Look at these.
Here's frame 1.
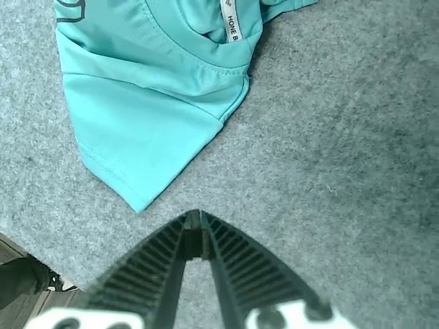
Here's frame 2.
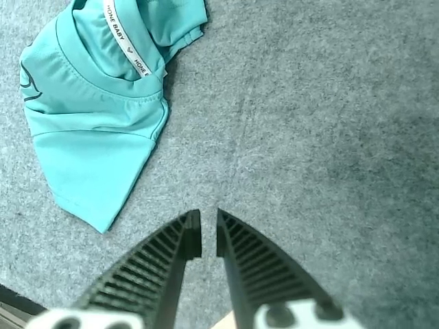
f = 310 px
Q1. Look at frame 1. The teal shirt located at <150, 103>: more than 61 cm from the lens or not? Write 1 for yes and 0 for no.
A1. 0

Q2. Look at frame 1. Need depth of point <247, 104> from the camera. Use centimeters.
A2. That's 24.0 cm.

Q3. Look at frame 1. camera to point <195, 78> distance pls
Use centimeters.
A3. Somewhere near 23.1 cm.

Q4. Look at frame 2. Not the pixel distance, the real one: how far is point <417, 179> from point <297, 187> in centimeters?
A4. Straight line: 8.5 cm.

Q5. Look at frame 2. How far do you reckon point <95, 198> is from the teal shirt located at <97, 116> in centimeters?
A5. Around 8.0 cm.

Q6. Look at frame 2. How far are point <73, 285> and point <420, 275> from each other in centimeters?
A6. Looks like 30.2 cm.

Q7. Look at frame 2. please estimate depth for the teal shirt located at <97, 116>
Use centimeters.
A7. That's 30.1 cm.

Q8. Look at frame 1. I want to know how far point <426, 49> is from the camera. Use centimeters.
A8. I'd say 21.3 cm.

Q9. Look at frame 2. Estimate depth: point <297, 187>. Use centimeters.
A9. Around 25.1 cm.

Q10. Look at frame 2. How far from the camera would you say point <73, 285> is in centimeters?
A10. Roughly 30.7 cm.

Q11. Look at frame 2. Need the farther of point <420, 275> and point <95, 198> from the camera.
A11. That would be point <95, 198>.

